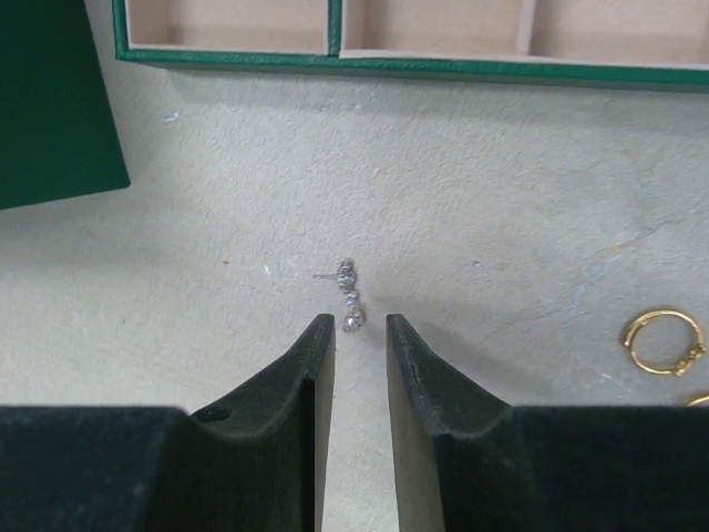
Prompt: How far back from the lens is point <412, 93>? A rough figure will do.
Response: Depth: 0.15 m.

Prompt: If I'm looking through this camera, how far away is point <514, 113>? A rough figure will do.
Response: Approximately 0.14 m.

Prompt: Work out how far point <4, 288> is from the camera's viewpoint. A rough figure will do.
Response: The camera is 0.21 m from point <4, 288>.

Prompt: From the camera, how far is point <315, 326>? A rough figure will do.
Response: About 0.13 m.

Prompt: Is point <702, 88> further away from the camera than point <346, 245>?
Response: No

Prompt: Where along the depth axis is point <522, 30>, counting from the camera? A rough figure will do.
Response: 0.12 m, roughly.

